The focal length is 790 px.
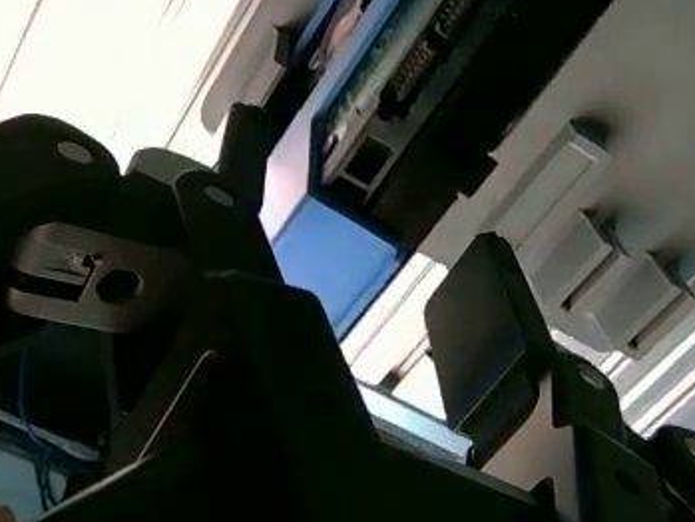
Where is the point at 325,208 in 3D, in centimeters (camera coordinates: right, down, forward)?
(-0.4, -0.9, 14.0)

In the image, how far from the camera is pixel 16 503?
53.05 inches

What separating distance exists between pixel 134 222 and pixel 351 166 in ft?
0.15

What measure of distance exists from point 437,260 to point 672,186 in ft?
0.31

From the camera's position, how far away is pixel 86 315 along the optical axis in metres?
0.10

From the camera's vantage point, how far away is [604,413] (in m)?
0.12

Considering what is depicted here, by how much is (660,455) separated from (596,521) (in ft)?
0.12

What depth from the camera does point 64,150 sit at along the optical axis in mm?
105

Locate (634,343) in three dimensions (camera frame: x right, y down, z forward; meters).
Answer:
(0.115, 0.033, 0.324)

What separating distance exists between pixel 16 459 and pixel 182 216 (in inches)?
53.22

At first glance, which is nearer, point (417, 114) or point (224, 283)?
point (224, 283)

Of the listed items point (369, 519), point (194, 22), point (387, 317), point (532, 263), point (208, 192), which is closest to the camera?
point (369, 519)

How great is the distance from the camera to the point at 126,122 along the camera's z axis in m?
0.29

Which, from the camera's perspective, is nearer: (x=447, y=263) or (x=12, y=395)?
(x=447, y=263)

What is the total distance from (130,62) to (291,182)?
6.21 inches

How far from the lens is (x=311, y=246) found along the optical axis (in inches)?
5.64

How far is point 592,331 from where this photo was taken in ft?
1.13

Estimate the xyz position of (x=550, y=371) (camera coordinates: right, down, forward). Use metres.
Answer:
(0.030, 0.016, 0.119)

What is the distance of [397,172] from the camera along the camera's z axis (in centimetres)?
14.1

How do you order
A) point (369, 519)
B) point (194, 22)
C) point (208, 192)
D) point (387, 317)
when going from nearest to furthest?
1. point (369, 519)
2. point (208, 192)
3. point (194, 22)
4. point (387, 317)

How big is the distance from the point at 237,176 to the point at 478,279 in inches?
1.92

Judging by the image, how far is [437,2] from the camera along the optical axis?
0.430ft

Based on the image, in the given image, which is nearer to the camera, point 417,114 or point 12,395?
point 417,114
